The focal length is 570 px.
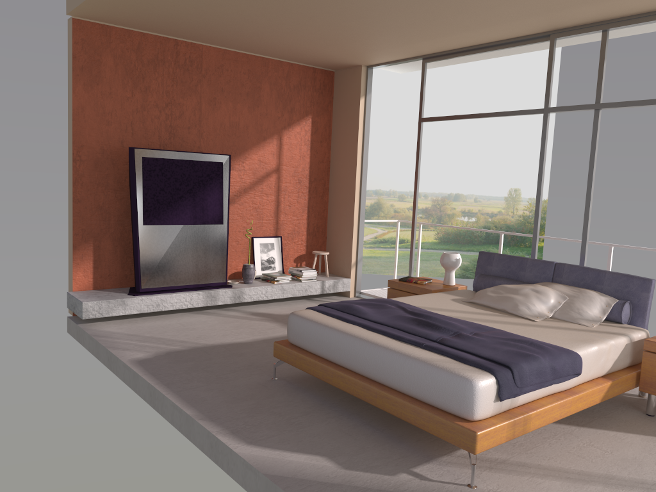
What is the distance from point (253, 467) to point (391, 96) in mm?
22539

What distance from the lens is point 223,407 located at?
12.9 ft

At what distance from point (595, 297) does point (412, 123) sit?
20.5 m

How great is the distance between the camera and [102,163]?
6212 mm

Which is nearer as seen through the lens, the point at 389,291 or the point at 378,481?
the point at 378,481

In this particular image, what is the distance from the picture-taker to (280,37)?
20.7 feet

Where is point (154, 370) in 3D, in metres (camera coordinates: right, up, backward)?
(-1.41, -1.01, -4.61)

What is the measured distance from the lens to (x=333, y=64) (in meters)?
7.62

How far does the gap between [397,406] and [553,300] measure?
6.48 ft

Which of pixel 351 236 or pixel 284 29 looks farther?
pixel 351 236

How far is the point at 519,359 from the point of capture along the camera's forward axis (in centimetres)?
336

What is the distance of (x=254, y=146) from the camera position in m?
7.36

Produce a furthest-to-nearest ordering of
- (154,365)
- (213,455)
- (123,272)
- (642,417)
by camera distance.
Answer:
(123,272), (154,365), (642,417), (213,455)

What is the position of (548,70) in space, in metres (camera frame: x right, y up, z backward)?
(2.18, 1.73, -5.60)

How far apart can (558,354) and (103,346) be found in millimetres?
3866

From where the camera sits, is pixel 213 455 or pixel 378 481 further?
pixel 213 455

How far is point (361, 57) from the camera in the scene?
715 cm

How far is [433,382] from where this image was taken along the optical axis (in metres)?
3.27

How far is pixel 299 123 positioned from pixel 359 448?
207 inches

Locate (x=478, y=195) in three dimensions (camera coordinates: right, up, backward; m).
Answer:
(6.49, 2.17, -24.53)

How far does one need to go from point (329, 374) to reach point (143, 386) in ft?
5.02

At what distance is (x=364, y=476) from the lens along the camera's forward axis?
3099 mm

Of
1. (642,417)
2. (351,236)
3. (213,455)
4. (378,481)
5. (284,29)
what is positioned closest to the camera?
(378,481)
